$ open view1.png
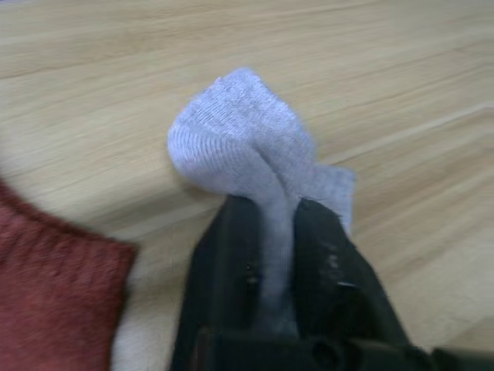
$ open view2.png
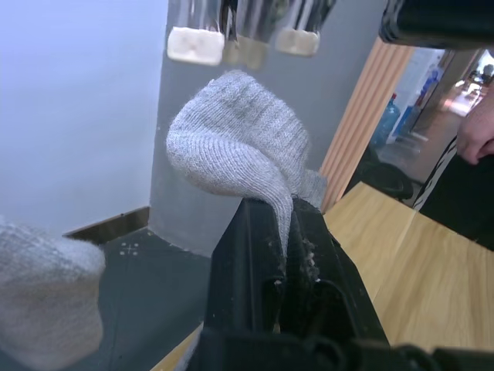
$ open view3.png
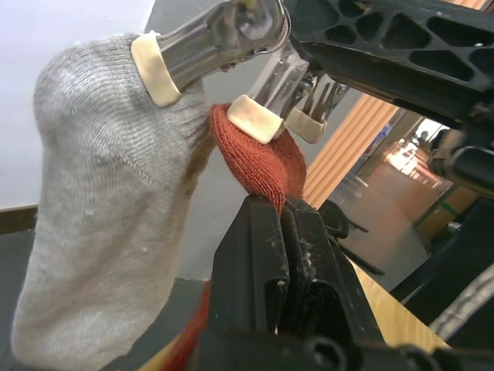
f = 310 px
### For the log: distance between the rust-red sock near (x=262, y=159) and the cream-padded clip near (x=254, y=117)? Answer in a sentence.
It comes to 0.6 in.

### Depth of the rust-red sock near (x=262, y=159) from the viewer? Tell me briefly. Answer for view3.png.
Depth: 3.7 in.

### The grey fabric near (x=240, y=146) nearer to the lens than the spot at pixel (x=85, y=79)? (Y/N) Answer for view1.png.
Y

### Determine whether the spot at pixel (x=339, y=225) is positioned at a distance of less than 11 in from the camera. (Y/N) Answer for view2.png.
N

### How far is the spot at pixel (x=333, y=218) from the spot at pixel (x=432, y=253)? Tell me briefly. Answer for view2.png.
Looks like 4.7 in.

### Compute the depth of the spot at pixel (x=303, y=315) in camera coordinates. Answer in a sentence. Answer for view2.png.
It's about 2.5 in away.

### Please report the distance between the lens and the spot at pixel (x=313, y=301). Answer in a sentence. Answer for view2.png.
I'd say 2.4 in.

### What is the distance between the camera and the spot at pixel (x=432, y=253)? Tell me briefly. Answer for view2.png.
Roughly 14.2 in.

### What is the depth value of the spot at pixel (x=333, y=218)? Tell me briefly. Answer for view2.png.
15.3 in.

